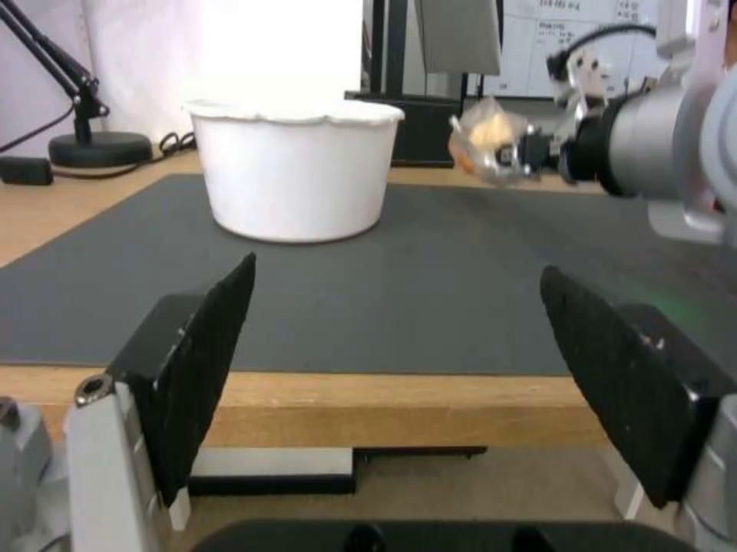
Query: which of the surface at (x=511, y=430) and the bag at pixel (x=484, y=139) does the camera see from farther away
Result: The bag at pixel (x=484, y=139).
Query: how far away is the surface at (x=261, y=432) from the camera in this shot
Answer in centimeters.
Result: Around 21.0 cm.
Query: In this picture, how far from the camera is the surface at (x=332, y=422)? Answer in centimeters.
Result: Around 21.0 cm.
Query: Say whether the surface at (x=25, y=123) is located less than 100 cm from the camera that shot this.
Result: Yes.
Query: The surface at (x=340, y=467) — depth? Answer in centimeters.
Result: Around 113.0 cm.
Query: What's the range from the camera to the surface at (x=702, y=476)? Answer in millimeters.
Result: Around 71 mm.
